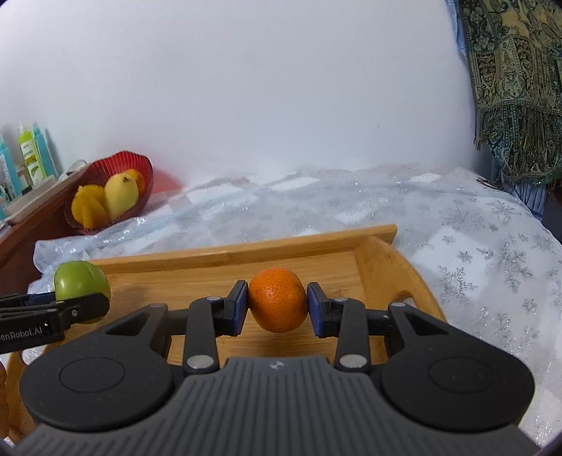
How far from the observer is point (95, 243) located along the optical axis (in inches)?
13.16

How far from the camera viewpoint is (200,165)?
1.835 feet

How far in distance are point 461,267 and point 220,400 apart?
0.229m

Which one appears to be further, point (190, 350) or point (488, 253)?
point (488, 253)

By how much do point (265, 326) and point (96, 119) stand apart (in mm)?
677

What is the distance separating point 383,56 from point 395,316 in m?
0.501

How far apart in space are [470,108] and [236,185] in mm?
537

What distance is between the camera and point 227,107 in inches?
19.18

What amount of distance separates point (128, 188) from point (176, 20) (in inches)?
14.25

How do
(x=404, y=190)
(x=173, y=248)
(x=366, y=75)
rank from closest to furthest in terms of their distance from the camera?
(x=173, y=248) < (x=404, y=190) < (x=366, y=75)

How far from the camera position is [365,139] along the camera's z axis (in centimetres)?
49.2

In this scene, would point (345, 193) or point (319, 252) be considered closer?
point (319, 252)

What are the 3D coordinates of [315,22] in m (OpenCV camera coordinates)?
(0.070, -0.378, 0.378)

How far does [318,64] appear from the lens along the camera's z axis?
0.426m

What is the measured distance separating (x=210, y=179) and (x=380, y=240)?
17.99 inches

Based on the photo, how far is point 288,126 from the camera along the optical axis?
1.633ft

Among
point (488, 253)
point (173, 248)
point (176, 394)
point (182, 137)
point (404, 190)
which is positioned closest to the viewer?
point (176, 394)

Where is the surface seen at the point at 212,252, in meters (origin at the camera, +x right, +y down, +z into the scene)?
(-0.062, 0.027, 0.241)

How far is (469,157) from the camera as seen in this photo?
0.468 metres

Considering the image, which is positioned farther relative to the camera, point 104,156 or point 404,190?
point 104,156

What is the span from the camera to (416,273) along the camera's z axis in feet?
0.502

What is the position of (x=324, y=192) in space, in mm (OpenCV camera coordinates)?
(67, -46, 374)

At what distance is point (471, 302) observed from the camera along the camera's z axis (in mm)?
158
